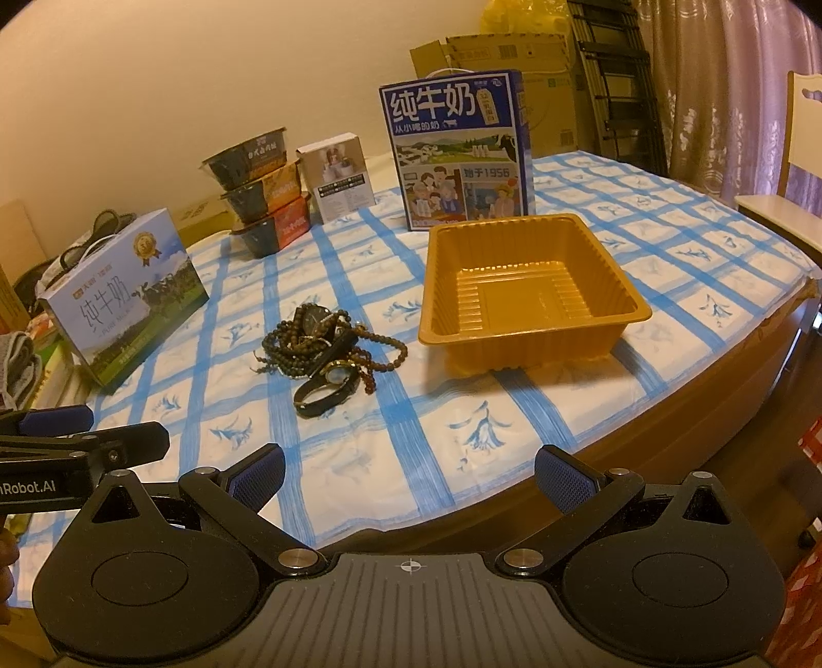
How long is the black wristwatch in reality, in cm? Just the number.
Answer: 8.0
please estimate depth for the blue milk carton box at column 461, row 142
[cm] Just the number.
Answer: 54.6
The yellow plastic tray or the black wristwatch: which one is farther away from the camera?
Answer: yellow plastic tray
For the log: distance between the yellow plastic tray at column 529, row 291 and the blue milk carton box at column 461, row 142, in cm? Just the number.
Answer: 28.0
